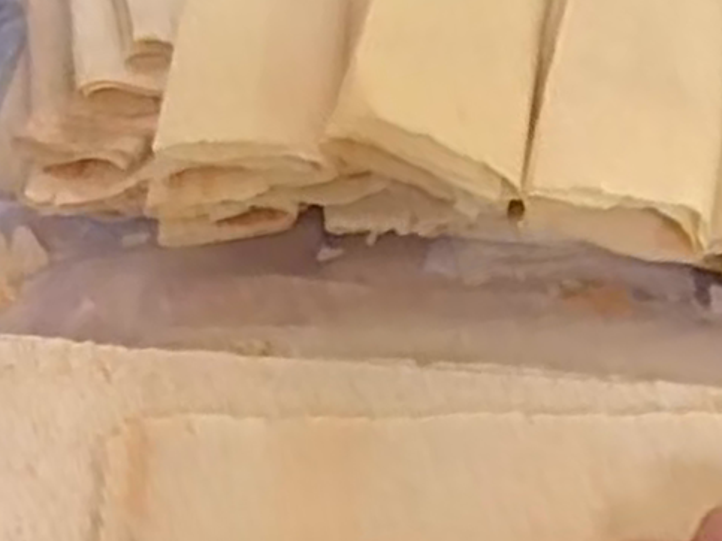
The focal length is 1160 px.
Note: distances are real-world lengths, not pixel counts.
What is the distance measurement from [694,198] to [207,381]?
291 mm

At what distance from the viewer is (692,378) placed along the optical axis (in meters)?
0.678

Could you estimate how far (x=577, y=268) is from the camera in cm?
75.5

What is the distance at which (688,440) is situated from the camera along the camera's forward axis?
637 mm

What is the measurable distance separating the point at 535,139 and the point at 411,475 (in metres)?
0.209

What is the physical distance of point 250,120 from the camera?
27.09 inches

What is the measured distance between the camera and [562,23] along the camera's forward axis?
0.745 metres

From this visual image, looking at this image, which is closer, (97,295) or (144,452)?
(144,452)

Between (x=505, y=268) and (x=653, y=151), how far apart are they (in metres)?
0.126

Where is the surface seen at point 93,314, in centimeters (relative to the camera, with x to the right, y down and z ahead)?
(-17.3, 2.8, 73.5)

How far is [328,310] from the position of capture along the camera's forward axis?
2.413 ft

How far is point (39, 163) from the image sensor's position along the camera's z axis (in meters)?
0.804

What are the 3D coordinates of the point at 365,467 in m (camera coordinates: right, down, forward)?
(0.001, 0.105, 0.623)

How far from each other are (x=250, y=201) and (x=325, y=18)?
5.64 inches

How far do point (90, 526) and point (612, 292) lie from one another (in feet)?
1.155

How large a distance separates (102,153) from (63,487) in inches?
10.25

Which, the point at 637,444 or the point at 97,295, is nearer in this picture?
the point at 637,444

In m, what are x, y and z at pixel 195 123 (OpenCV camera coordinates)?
(-0.100, -0.088, 0.690)

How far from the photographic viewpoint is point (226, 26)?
0.734 meters

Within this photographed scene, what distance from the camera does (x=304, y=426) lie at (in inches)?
25.09
